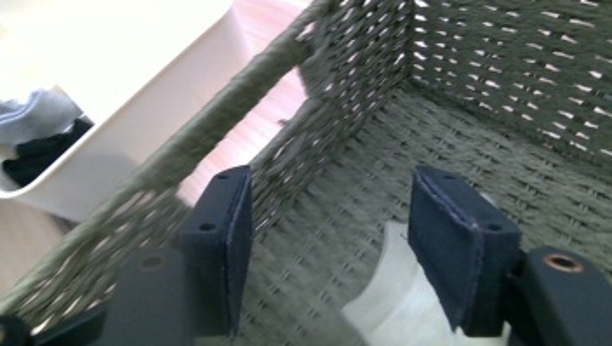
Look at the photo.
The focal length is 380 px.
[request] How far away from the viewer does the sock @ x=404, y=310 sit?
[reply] Around 19.7 centimeters.
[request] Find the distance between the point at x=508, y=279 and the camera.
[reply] Around 7.1 centimeters.
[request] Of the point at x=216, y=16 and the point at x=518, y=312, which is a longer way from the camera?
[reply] The point at x=216, y=16.
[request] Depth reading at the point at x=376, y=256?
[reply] Around 21.7 centimeters.
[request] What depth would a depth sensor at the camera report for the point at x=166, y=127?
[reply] Around 25.9 centimeters.
